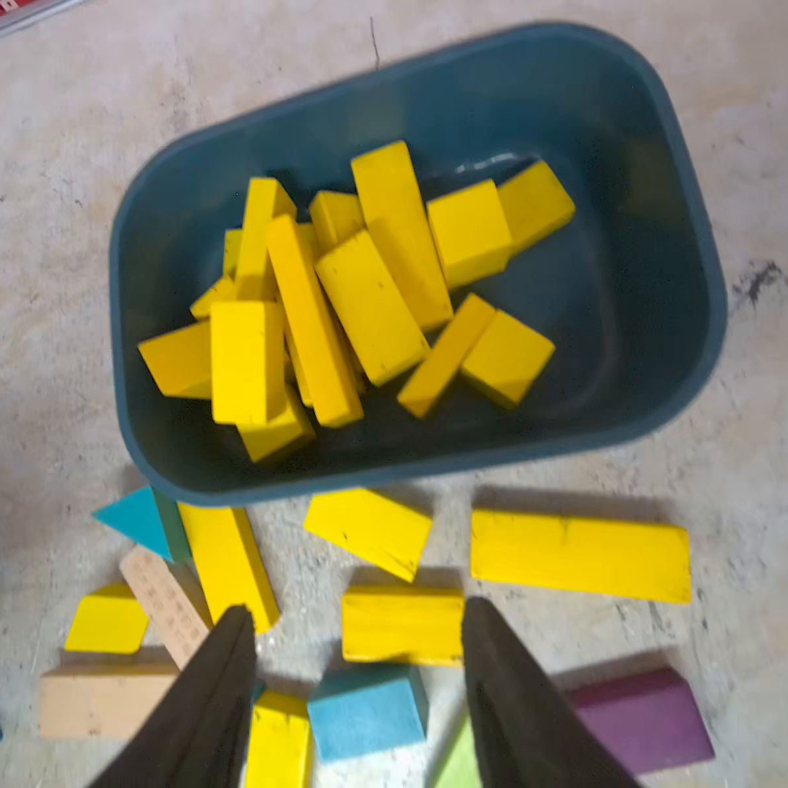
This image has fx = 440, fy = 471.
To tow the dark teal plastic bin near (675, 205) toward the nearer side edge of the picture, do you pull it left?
no
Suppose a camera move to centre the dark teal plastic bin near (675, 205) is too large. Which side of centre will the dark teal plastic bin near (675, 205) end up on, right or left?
left
